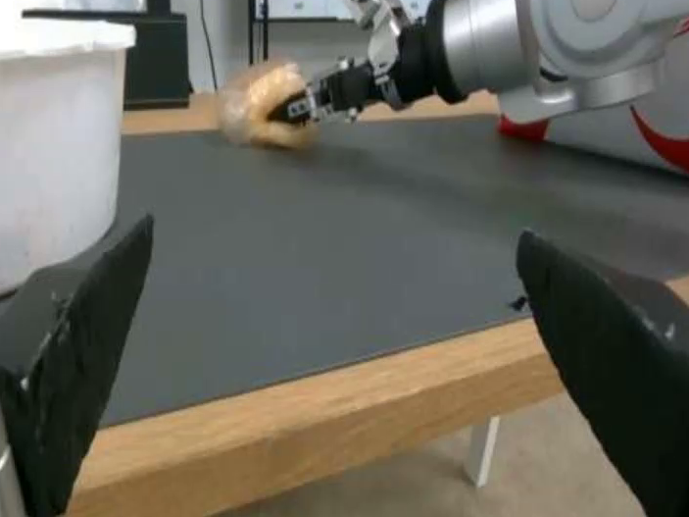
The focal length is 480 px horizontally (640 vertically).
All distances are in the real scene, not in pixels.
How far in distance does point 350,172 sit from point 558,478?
119.4 centimetres

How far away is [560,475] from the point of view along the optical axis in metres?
1.37

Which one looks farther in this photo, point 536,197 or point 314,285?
point 536,197

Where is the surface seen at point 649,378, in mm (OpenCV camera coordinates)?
(54, 16, 90)

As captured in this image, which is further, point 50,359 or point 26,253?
point 26,253

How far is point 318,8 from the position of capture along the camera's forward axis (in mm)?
2928

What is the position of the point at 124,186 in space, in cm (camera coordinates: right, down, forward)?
(-17.7, -4.3, 36.6)

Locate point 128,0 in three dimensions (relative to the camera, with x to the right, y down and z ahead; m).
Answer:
(-0.295, -0.264, 0.616)

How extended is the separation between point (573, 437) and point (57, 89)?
5.210 feet

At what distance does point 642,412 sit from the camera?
0.302 ft

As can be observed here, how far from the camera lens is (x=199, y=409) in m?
0.18

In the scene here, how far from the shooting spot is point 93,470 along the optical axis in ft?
0.50

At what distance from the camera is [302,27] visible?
119.77 inches

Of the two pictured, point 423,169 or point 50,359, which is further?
point 423,169

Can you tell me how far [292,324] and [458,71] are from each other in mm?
231

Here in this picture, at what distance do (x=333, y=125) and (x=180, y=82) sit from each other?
22.7cm

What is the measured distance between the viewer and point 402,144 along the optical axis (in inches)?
20.84

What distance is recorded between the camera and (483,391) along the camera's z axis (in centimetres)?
22.0

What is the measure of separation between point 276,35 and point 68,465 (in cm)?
311.3

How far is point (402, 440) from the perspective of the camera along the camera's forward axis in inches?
8.10

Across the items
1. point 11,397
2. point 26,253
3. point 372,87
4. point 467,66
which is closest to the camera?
point 11,397

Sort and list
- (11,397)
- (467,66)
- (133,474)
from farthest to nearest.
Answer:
(467,66), (133,474), (11,397)

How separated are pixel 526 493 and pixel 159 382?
1.31 m
